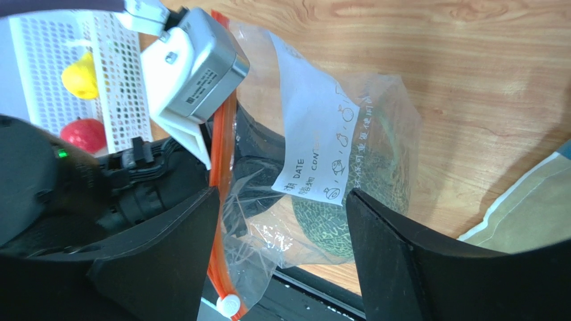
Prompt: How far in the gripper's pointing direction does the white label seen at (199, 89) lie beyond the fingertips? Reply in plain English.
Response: In the gripper's forward direction, the gap from the tips to the white label seen at (199, 89) measures 37 mm.

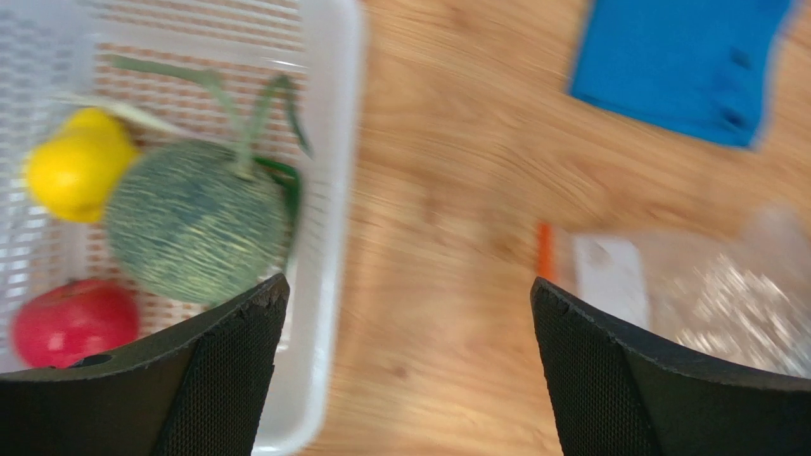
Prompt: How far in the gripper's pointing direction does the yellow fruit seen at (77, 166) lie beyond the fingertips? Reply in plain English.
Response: In the gripper's forward direction, the gap from the tips to the yellow fruit seen at (77, 166) measures 137 mm.

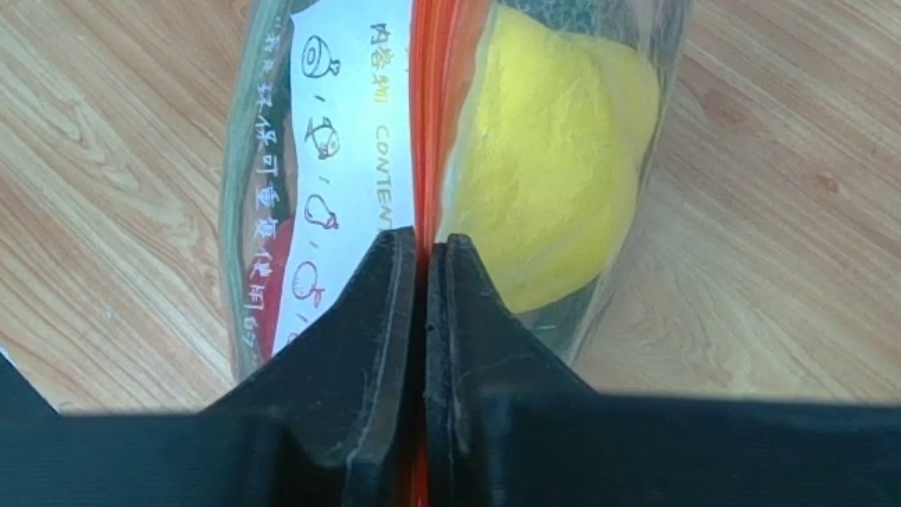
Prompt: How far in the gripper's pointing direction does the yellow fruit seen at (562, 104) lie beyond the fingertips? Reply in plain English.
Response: In the gripper's forward direction, the gap from the tips to the yellow fruit seen at (562, 104) measures 33 mm.

